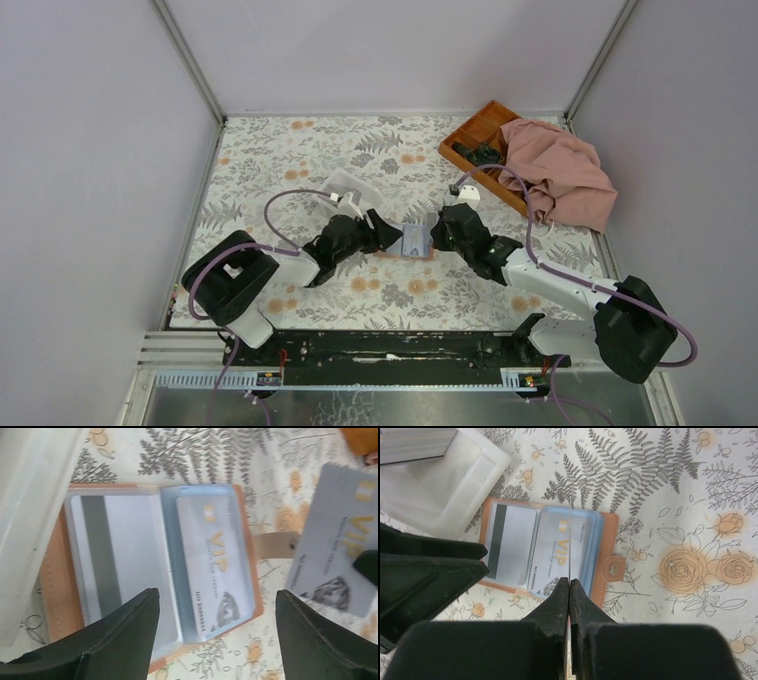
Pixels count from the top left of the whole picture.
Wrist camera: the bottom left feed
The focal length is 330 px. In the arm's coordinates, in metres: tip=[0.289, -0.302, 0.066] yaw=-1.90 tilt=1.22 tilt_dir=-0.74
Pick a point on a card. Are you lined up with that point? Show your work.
Card: at (350, 549)
Where the gripper would land if lowered straight down: (141, 599)
Error right in the picture: about 0.085 m
Error up in the picture: about 0.029 m
Picture right, in the arm's axes = (cos(yaw), sin(yaw)) = (cos(-1.90), sin(-1.90)) = (-0.323, -0.946)
Picture up, in the arm's axes = (-sin(yaw), cos(yaw)) = (0.946, -0.323)
Move = error right * picture right + error up * picture up = 0.085 * (-0.323, -0.946) + 0.029 * (0.946, -0.323) = (0.000, -0.090) m
Goal = tip + move = (0.289, -0.302) + (0.000, -0.090) = (0.289, -0.392) m
Length of the move = sqrt(0.000^2 + (-0.090)^2) = 0.090 m
Lined up (within 0.02 m)? 0.090 >= 0.02, so no
